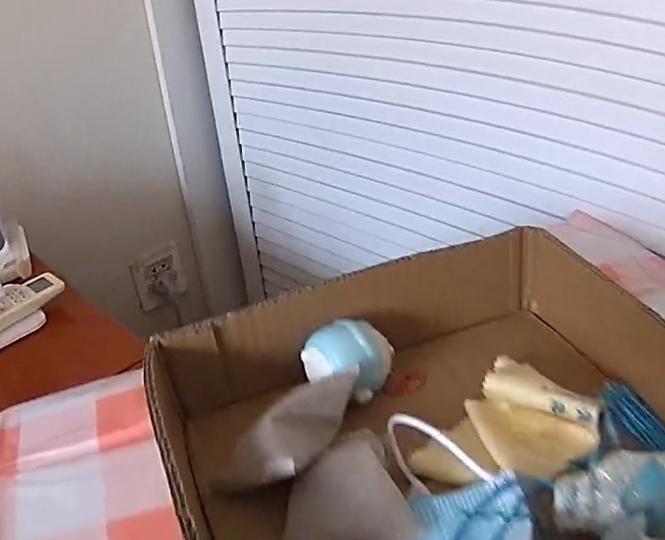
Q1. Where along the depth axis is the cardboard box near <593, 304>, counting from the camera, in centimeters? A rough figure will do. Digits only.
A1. 39

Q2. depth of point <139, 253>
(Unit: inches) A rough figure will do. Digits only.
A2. 41

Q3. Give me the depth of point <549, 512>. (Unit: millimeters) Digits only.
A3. 286

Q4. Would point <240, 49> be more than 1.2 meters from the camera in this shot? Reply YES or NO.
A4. NO.

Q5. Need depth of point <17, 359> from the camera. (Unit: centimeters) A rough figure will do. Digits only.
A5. 60

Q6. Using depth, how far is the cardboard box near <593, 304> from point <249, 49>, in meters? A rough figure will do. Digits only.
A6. 0.64

